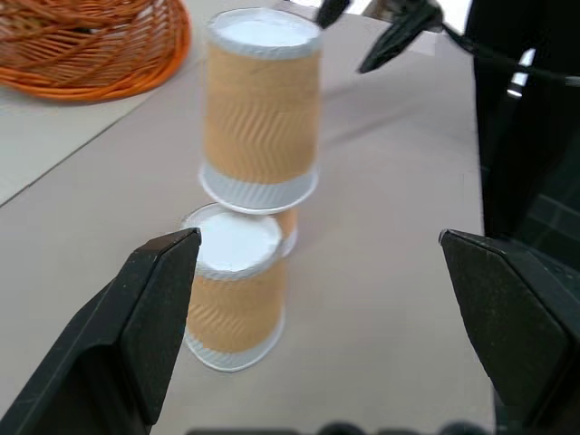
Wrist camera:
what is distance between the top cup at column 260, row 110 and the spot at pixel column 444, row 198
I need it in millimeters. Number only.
249
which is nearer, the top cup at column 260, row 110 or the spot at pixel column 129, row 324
spot at pixel column 129, row 324
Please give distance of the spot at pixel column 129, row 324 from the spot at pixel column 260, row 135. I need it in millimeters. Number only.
118
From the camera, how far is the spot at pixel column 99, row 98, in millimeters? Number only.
388
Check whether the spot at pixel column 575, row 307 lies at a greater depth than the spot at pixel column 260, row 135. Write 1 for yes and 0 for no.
0
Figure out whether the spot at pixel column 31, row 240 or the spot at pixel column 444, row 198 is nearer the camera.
spot at pixel column 31, row 240
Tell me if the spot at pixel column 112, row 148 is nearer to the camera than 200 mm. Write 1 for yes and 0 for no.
0
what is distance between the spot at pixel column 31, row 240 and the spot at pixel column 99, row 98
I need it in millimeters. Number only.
193
